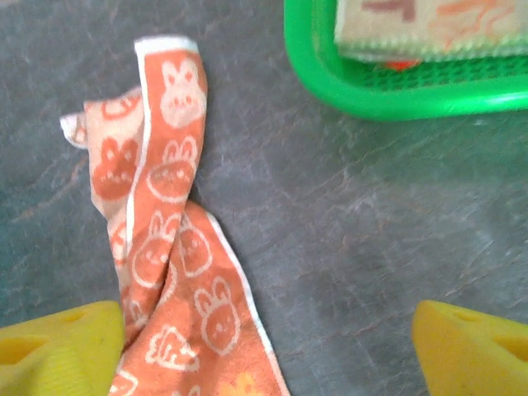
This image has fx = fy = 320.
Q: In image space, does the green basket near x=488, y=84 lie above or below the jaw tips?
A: above
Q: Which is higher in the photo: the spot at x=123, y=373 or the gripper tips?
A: the gripper tips
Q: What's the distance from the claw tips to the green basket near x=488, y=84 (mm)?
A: 163 mm
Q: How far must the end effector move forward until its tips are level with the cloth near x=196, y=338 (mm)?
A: 125 mm
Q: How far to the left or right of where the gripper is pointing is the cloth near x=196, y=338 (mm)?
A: left by 61 mm
